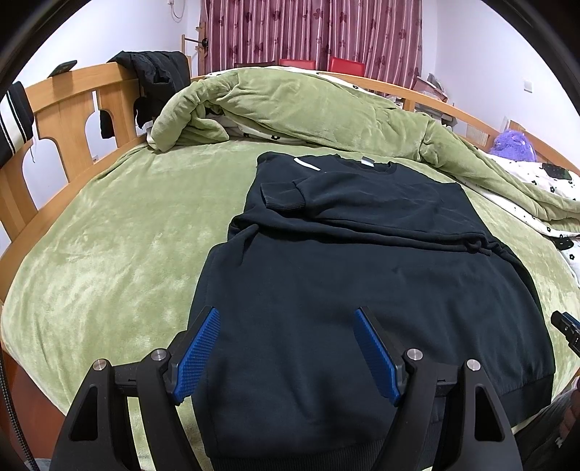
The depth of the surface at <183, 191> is 398 mm.
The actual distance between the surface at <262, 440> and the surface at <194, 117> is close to 764 mm.
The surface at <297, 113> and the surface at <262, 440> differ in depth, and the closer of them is the surface at <262, 440>.
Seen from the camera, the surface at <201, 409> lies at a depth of 126 mm.
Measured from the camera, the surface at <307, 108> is 580 mm away.
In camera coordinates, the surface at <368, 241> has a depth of 295 mm.
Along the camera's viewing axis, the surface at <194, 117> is 564 mm out.
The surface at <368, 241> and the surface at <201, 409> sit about 277 mm from each other.
